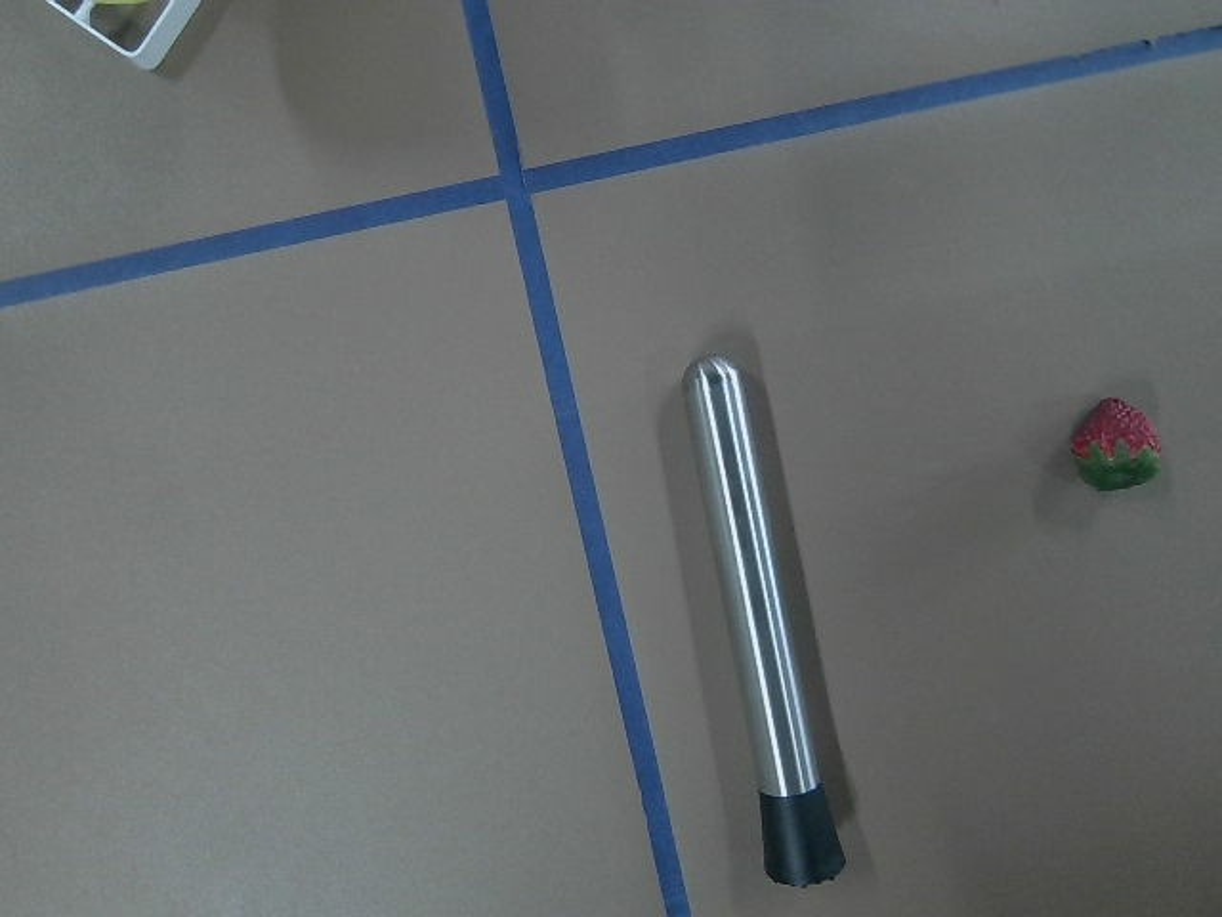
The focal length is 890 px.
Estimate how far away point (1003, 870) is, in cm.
37.5
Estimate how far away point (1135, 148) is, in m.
0.362
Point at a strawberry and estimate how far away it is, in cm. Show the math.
Location: (1117, 447)
Edges: (1100, 403), (1130, 485)
Apparent size = sqrt((1130 - 1100)^2 + (485 - 403)^2) = 87 px
Actual size ≈ 3.5 cm
Depth = focal length * actual size / apparent size = 890 * 3.5 / 87 = 35.8 cm
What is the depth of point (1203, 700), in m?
0.374
